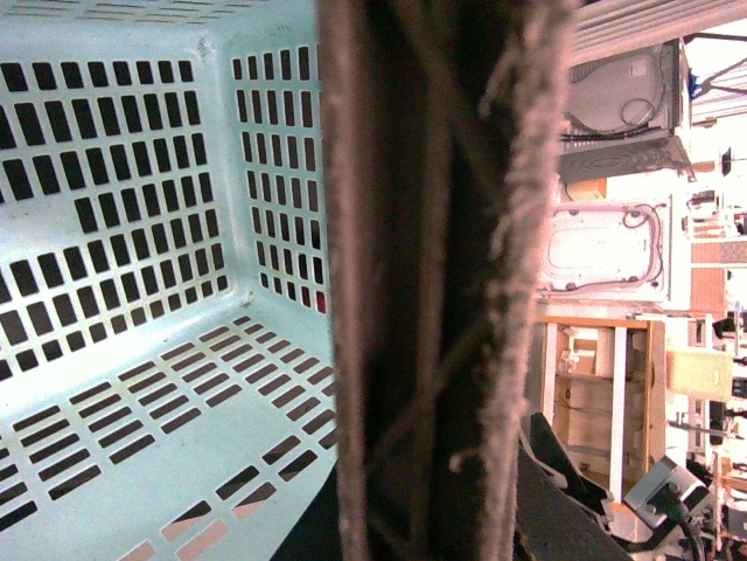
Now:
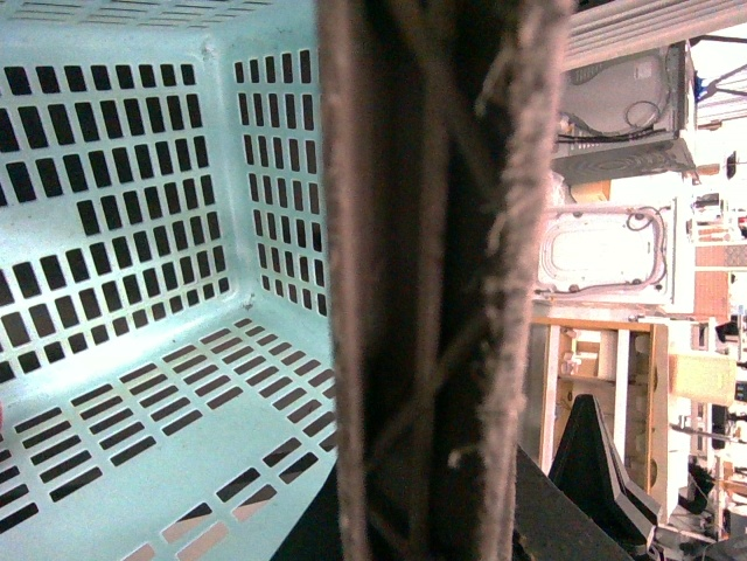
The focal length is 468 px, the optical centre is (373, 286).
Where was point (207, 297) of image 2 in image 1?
[205, 295]
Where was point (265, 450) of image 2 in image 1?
[264, 448]
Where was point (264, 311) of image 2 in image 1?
[262, 309]
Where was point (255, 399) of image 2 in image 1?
[253, 396]
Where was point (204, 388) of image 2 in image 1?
[203, 386]
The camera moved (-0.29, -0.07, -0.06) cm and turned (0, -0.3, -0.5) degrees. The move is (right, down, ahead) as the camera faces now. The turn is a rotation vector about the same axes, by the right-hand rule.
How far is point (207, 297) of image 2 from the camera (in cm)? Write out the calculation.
Match in image 1: (205, 295)
Lens distortion: small
With the camera's turn undone = (205, 295) rotated by (0, 0.3, 0.5) degrees = (208, 294)
Shift in y = 294 - 297 = -3 px, too small to triangulate
Depth ≈ 36.0 cm
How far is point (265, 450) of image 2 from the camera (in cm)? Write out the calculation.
Match in image 1: (264, 448)
Lens distortion: small
With the camera's turn undone = (264, 448) rotated by (0, 0.3, 0.5) degrees = (265, 447)
Shift in y = 447 - 450 = -3 px, too small to triangulate
Depth ≈ 26.7 cm
